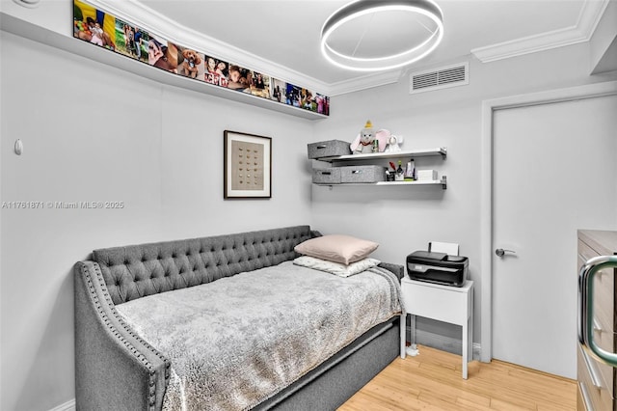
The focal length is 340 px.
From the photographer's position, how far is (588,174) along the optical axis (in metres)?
2.47

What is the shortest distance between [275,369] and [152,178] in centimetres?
166

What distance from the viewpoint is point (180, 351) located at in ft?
4.92

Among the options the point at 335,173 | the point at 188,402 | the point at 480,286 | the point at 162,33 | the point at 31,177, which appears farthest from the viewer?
the point at 335,173

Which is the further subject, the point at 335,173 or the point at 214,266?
the point at 335,173

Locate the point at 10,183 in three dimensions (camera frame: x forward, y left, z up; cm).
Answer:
(190, 167, 12)

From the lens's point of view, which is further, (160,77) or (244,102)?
(244,102)

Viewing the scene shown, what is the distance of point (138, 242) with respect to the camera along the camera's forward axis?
248cm

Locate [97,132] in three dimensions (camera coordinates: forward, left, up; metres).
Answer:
(2.26, 1.41, 0.49)

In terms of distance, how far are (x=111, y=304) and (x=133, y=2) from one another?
1.84 m

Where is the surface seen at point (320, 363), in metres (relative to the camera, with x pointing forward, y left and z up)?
(2.09, -0.07, -0.98)

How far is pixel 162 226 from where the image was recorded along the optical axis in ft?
8.61

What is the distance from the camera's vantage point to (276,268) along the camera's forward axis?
308cm

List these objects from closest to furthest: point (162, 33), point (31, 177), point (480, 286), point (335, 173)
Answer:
1. point (31, 177)
2. point (162, 33)
3. point (480, 286)
4. point (335, 173)

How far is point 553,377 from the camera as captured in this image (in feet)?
8.50

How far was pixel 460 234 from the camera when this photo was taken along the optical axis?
9.78ft

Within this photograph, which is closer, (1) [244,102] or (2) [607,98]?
(2) [607,98]

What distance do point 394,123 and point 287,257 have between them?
173cm

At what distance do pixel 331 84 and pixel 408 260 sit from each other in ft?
6.92

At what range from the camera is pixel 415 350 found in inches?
118

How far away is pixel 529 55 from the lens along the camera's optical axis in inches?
104

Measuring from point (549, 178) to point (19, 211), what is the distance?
3.60m

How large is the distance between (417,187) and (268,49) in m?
1.83
